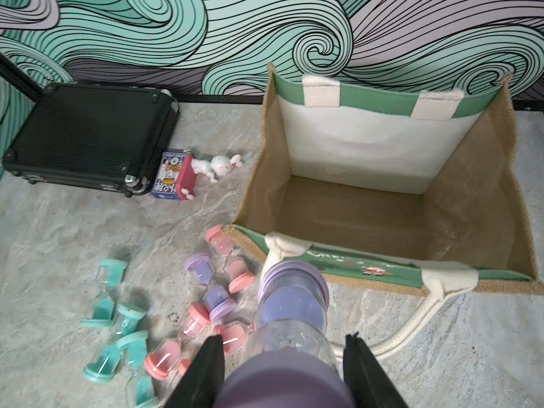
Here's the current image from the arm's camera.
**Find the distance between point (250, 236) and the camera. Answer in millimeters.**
About 244 millimeters

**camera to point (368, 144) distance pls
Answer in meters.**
About 0.345 meters

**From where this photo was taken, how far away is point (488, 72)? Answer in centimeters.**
About 48.7 centimeters

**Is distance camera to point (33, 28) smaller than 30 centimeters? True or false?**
False

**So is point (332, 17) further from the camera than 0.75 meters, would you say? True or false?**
False

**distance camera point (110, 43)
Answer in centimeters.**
About 56.6 centimeters

